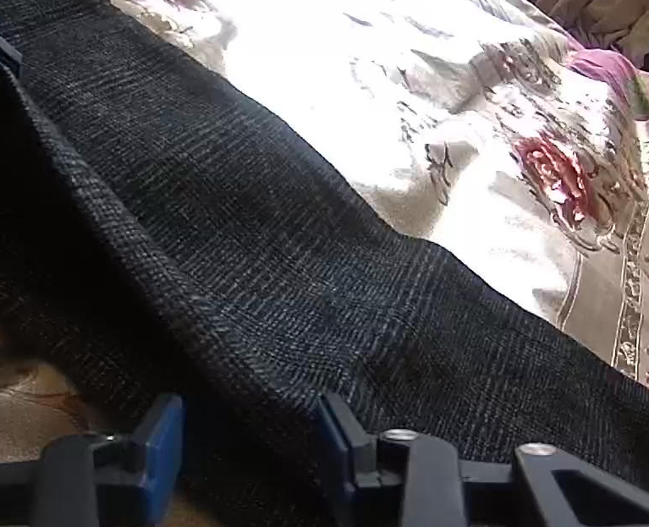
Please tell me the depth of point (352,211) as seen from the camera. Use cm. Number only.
27.4

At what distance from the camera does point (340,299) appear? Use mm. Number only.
235

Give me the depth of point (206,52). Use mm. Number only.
323

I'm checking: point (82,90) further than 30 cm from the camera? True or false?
False.

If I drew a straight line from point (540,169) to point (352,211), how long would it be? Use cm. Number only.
29.9

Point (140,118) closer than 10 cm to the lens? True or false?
False.

